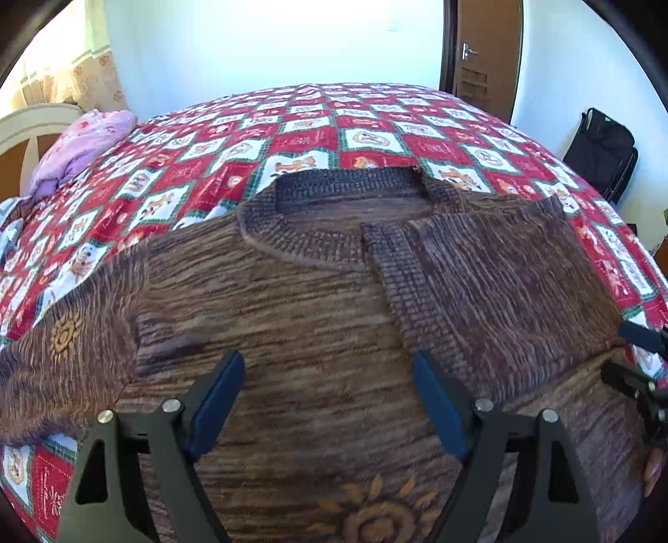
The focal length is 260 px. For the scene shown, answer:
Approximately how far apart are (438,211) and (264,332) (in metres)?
0.169

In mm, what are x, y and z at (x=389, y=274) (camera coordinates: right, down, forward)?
(37, -6, 147)

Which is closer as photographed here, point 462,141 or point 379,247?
point 379,247

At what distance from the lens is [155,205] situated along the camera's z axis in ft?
0.860

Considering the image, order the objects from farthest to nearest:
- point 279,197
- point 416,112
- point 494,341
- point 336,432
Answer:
point 416,112, point 279,197, point 494,341, point 336,432

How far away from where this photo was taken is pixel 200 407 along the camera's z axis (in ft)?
0.227

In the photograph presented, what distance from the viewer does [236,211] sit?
7.52 inches

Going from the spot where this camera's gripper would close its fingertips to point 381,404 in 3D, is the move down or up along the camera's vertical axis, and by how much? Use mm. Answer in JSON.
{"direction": "down", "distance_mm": 19}

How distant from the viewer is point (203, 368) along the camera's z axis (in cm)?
11.6

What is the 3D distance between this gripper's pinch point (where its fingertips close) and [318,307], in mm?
23

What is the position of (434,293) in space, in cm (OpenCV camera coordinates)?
(6.3, 0.5, 14.0)

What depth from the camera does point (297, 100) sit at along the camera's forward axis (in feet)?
1.895

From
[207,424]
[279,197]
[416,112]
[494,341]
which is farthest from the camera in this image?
[416,112]

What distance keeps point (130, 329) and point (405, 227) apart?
0.200 m

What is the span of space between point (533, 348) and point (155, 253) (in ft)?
0.899

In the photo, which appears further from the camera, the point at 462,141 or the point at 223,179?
the point at 462,141

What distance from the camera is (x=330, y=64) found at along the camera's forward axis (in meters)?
1.395

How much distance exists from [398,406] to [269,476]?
0.066m

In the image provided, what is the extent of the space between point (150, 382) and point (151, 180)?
35.7 cm

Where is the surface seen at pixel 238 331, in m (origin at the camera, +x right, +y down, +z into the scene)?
(-0.047, 0.025, 0.129)

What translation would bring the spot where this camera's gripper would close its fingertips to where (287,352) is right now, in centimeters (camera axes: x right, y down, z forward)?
(-1.9, -0.1, -0.9)

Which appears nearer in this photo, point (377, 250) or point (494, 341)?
point (494, 341)

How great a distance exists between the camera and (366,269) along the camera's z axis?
0.493 ft

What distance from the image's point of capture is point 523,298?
13.4cm

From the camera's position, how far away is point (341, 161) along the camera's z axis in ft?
0.850

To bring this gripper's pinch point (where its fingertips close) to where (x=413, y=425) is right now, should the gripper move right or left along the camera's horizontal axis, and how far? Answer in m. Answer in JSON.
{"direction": "right", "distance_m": 0.039}

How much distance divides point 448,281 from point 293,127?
14.16 inches
